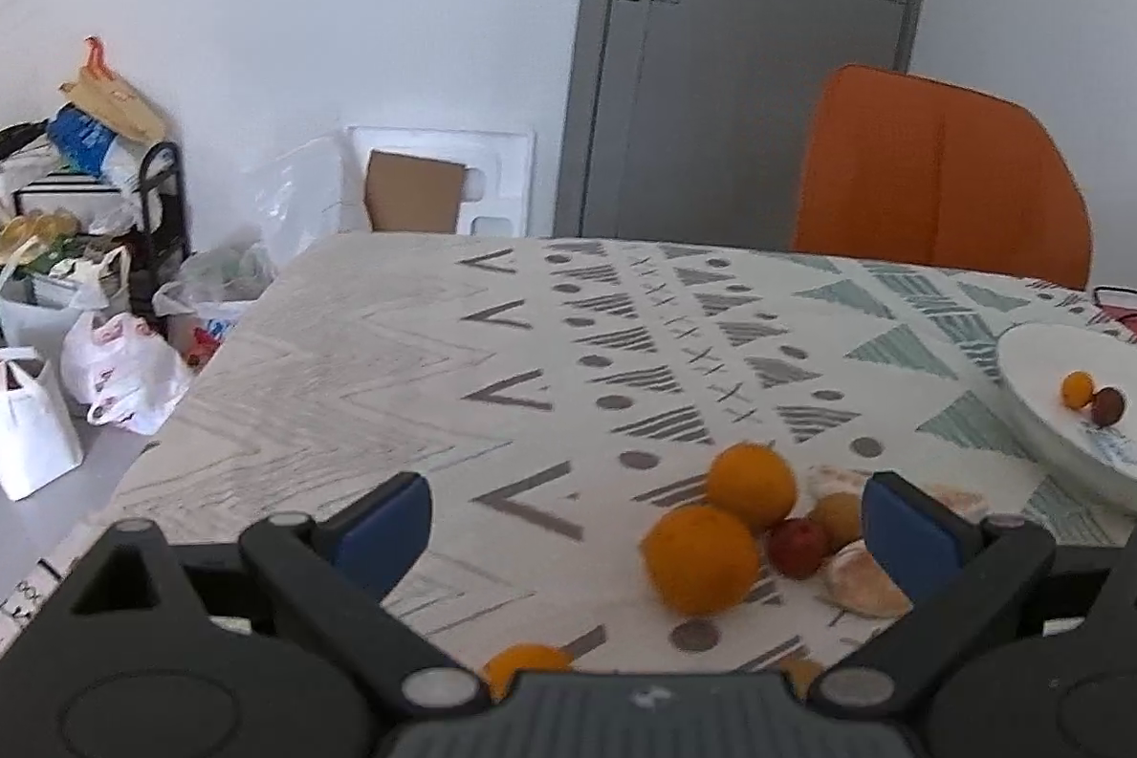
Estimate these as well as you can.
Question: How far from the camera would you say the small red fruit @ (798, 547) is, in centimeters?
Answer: 26.3

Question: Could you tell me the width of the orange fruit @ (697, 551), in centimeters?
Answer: 3.8

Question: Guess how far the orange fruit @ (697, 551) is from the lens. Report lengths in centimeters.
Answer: 23.5

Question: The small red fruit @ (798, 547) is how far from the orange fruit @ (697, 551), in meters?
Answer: 0.052

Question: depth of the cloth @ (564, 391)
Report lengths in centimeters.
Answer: 35.7

